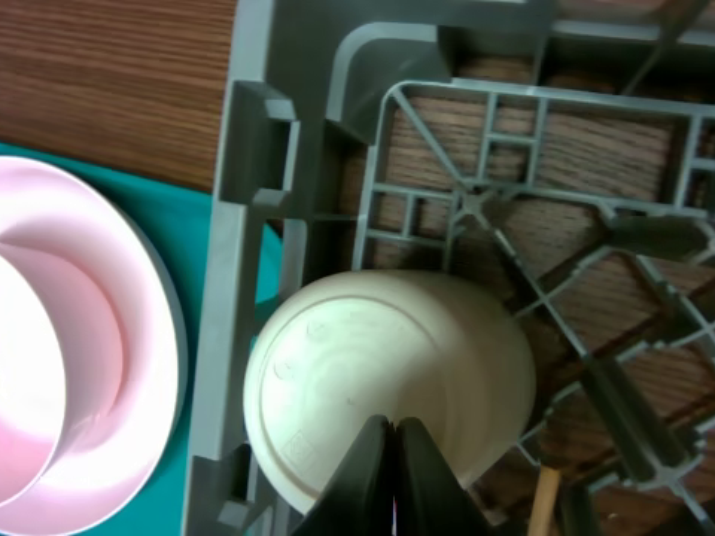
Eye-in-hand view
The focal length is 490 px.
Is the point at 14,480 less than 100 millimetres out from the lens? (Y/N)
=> N
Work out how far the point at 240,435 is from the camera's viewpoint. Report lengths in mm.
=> 130 millimetres
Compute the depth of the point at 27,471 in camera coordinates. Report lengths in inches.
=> 9.2 inches
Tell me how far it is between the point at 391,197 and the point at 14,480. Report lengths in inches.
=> 8.3 inches
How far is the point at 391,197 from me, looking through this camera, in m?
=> 0.196 metres
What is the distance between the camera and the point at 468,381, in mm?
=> 105 millimetres
